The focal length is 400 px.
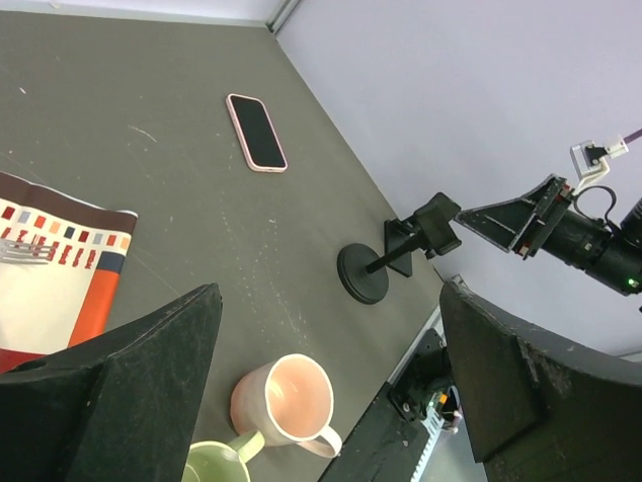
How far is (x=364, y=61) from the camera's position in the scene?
858 millimetres

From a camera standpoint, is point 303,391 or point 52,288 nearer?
point 52,288

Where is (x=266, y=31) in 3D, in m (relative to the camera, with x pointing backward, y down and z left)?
(-0.870, -0.462, 0.120)

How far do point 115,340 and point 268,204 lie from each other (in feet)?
1.82

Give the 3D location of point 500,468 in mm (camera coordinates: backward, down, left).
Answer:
(-94, 55, -44)

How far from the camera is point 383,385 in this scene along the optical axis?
24.36 inches

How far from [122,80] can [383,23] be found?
526 millimetres

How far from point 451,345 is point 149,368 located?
0.307ft

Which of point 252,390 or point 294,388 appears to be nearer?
point 252,390

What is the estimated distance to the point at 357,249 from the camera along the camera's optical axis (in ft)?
2.31

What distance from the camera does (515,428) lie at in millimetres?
86

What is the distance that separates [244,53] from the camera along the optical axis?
780 millimetres

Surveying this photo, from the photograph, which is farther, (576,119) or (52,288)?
(576,119)

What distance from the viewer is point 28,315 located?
0.37 m

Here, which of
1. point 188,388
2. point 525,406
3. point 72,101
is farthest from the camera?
point 72,101

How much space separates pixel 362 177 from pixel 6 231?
0.62 m

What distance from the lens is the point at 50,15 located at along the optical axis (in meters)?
0.54

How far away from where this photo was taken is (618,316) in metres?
0.77

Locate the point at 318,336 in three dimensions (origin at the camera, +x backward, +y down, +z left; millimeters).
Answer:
(-581, 140, 4)

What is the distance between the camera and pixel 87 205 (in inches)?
17.79

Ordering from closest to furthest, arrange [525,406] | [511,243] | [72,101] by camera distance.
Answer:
[525,406]
[511,243]
[72,101]

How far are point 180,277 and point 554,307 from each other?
0.76m

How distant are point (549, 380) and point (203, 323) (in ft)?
0.33
